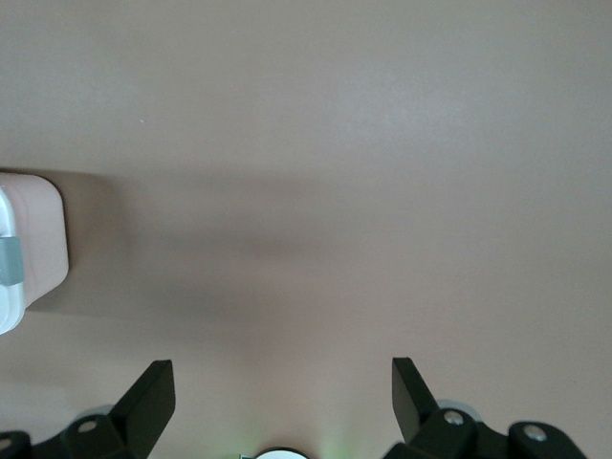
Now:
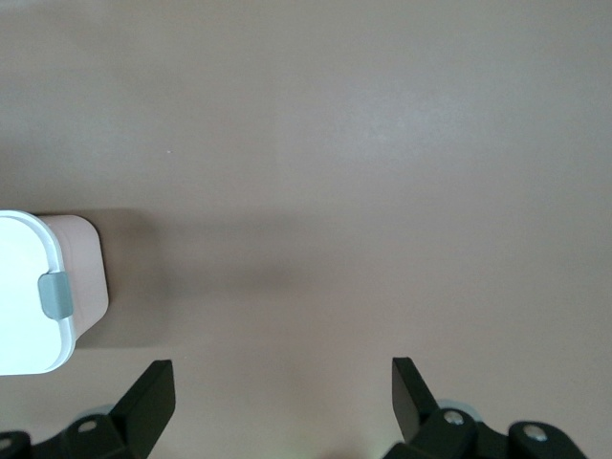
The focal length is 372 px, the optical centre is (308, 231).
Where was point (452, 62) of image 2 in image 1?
[449, 63]
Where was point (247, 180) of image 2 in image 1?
[221, 160]
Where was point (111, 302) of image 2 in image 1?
[71, 269]
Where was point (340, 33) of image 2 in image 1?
[335, 16]
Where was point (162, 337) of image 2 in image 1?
[121, 308]
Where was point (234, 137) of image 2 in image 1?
[212, 113]
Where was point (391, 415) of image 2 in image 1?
[343, 408]
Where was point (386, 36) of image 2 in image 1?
[383, 25]
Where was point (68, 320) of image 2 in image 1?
[18, 287]
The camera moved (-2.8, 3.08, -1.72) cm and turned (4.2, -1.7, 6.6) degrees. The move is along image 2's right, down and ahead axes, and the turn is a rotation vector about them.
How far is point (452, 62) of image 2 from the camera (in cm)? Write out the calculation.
Match in image 1: (449, 63)
Lens distortion: small
Without the rotation = (449, 63) rotated by (-4.2, 1.7, -6.6) degrees = (439, 78)
Shift in y = 78 - 62 = 16 px
Pixels from centre = 78 - 231 = -153 px
Depth = (focal length · move down - pixels from centre · move ahead) / shift = (372 · 3.08 - (-153) · (-1.72)) / 16 = (1145.76 - 263.16) / 16 = 882.6 / 16 = 55.2 cm
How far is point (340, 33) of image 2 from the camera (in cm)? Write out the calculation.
Match in image 1: (335, 16)
Lens distortion: small
Without the rotation = (335, 16) rotated by (-4.2, 1.7, -6.6) degrees = (322, 48)
Shift in x = 322 - 340 = -18 px
Pixels from centre = 322 - 308 = 14 px
Depth = (focal length · move right - pixels from centre · move ahead) / shift = (372 · (-2.8) - 14 · (-1.72)) / (-18) = (-1041.6 - (-24.08)) / (-18) = -1017.52 / (-18) = 56.5 cm
